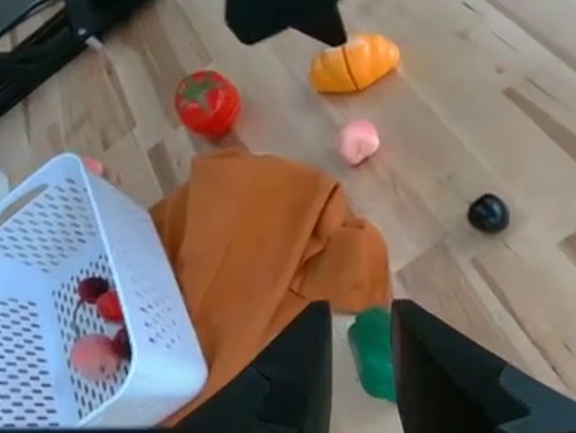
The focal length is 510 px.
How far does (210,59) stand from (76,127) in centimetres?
17.3

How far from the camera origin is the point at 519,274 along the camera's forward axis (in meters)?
0.297

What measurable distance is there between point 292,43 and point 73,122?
268 millimetres

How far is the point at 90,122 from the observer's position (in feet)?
1.847

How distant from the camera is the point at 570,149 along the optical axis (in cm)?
31.6

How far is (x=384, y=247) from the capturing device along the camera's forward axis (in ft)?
1.123

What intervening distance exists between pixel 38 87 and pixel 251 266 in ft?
1.431

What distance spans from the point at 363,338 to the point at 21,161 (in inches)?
18.74

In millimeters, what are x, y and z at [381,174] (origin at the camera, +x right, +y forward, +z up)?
(68, 371, 30)

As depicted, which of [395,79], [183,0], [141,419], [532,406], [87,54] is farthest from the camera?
[87,54]

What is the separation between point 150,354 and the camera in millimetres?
297

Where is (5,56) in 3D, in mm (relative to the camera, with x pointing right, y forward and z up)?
(-332, 623, 188)

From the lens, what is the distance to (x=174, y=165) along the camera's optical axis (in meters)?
0.475

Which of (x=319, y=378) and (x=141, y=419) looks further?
(x=141, y=419)

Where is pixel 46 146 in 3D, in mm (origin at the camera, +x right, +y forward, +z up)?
(-266, 582, 77)

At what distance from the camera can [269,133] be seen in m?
0.438

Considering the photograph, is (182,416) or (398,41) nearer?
(182,416)

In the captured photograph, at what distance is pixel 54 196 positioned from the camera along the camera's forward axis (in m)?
0.405

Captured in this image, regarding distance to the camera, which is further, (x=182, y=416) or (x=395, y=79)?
(x=395, y=79)

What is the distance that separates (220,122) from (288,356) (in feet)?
1.248

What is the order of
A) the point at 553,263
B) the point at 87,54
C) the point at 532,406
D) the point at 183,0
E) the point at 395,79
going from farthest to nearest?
the point at 87,54 → the point at 183,0 → the point at 395,79 → the point at 553,263 → the point at 532,406

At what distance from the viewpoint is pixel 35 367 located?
40.8 cm

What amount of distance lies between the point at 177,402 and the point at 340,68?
27.0 cm
